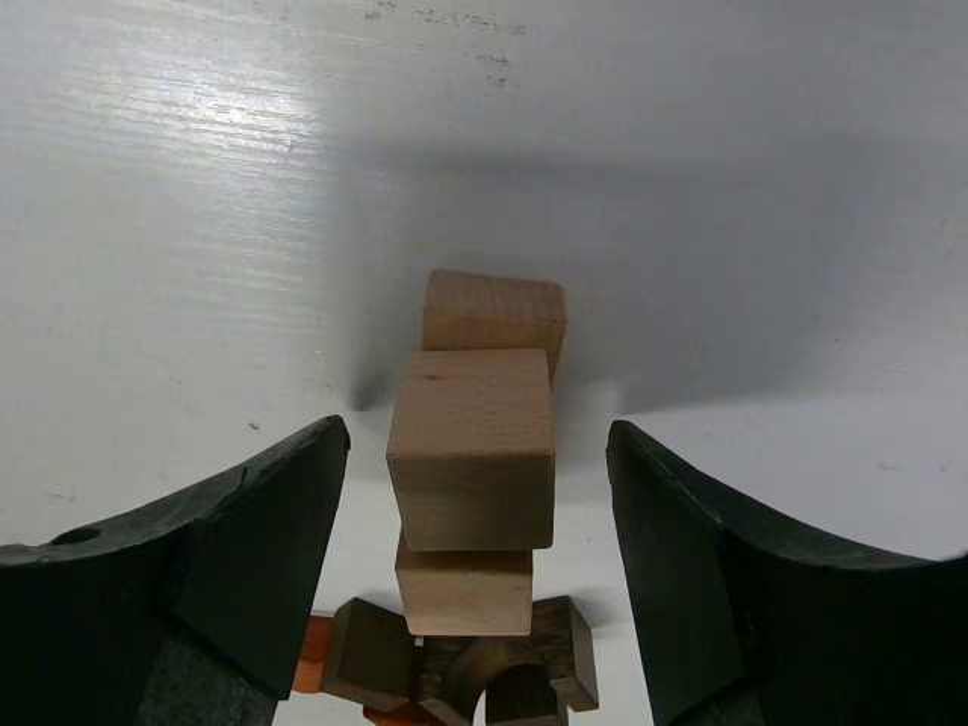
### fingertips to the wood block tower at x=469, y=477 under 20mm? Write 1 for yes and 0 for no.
0

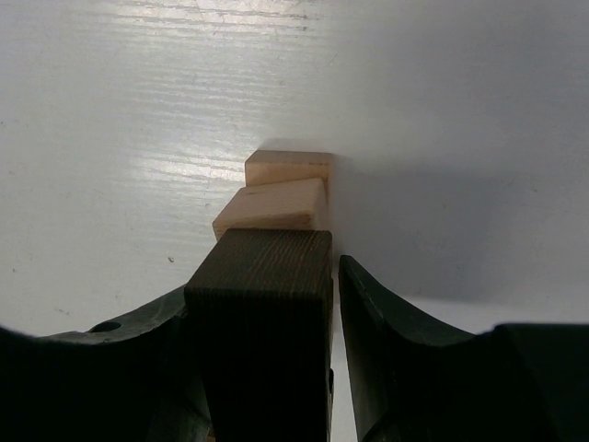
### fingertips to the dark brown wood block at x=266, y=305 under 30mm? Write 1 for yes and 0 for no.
0

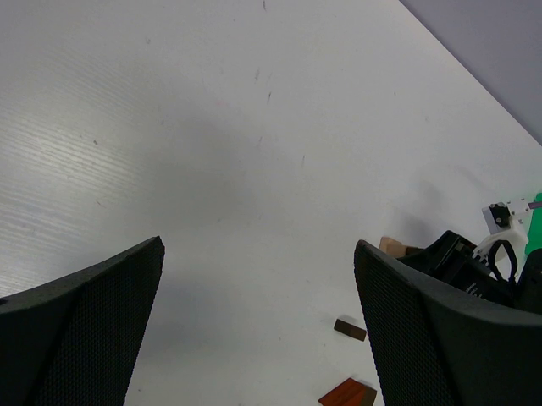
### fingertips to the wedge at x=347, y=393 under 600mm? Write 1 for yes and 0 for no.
1

